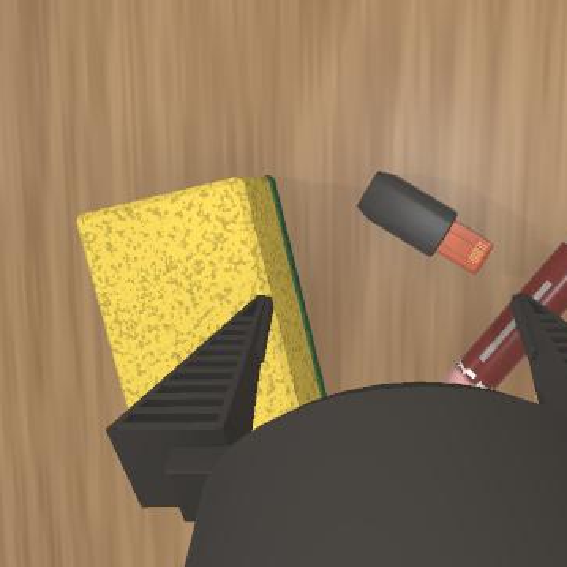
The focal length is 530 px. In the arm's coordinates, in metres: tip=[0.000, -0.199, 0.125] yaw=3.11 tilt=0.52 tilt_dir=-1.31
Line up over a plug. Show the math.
Plug: pixel (422, 221)
Where the gripper would land: (401, 277)
Offset right in the image: about 0.007 m
Offset up in the image: about 0.021 m
Image right, in the arm's axes = (cos(yaw), sin(yaw)) = (cos(3.11), sin(3.11)) = (-1.000, 0.032)
Image up, in the arm's axes = (-sin(yaw), cos(yaw)) = (-0.032, -1.000)
Move = offset right * image right + offset up * image up = 0.007 * (-1.000, 0.032) + 0.021 * (-0.032, -1.000) = (-0.008, -0.021) m
Target = tip + move = (0.000, -0.199) + (-0.008, -0.021) = (-0.008, -0.220) m
Length of the move = sqrt((-0.008)^2 + (-0.021)^2) = 0.022 m
Lined up to begin with (within 0.02 m)? 0.022 >= 0.02, so no
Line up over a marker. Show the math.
Marker: pixel (548, 289)
Where the gripper would land: (401, 277)
Offset right in the image: about 0.047 m
Offset up in the image: about 0.000 m
Image right, in the arm's axes = (cos(yaw), sin(yaw)) = (cos(3.11), sin(3.11)) = (-1.000, 0.032)
Image up, in the arm's axes = (-sin(yaw), cos(yaw)) = (-0.032, -1.000)
Move = offset right * image right + offset up * image up = 0.047 * (-1.000, 0.032) + 0.000 * (-0.032, -1.000) = (-0.047, 0.002) m
Target = tip + move = (0.000, -0.199) + (-0.047, 0.002) = (-0.047, -0.197) m
Length of the move = sqrt((-0.047)^2 + 0.002^2) = 0.047 m
Lined up to begin with (within 0.02 m)? 0.047 >= 0.02, so no
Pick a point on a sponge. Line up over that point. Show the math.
Sponge: pixel (199, 283)
Where the gripper would land: (401, 277)
Offset right in the image: about -0.059 m
Offset up in the image: about 0.003 m
Image right, in the arm's axes = (cos(yaw), sin(yaw)) = (cos(3.11), sin(3.11)) = (-1.000, 0.032)
Image up, in the arm's axes = (-sin(yaw), cos(yaw)) = (-0.032, -1.000)
Move = offset right * image right + offset up * image up = -0.059 * (-1.000, 0.032) + 0.003 * (-0.032, -1.000) = (0.059, -0.005) m
Target = tip + move = (0.000, -0.199) + (0.059, -0.005) = (0.059, -0.204) m
Length of the move = sqrt(0.059^2 + (-0.005)^2) = 0.059 m
Lined up to begin with (within 0.02 m)? 0.059 >= 0.02, so no
